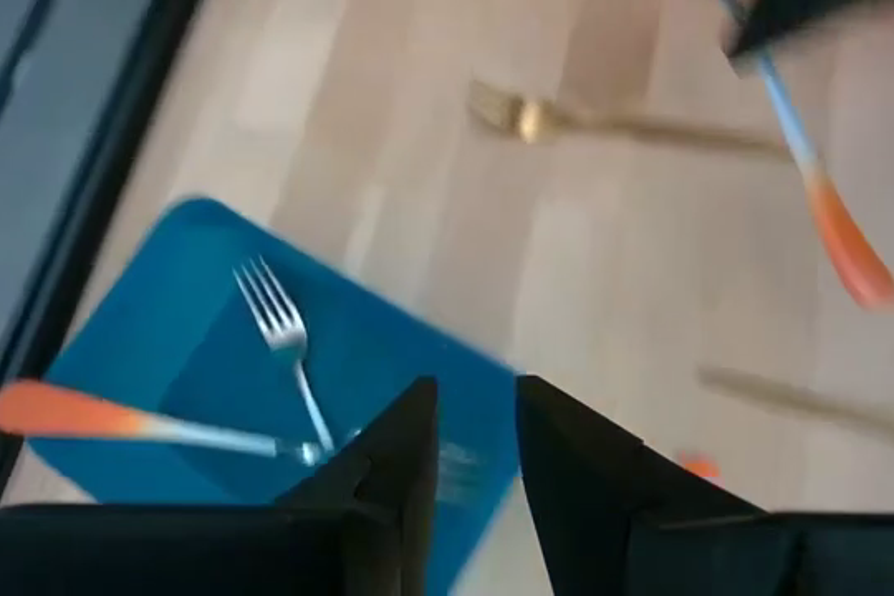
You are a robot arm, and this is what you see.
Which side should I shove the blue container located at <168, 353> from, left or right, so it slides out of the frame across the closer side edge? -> Right.
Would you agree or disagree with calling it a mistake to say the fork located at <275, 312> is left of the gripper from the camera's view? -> Disagree.
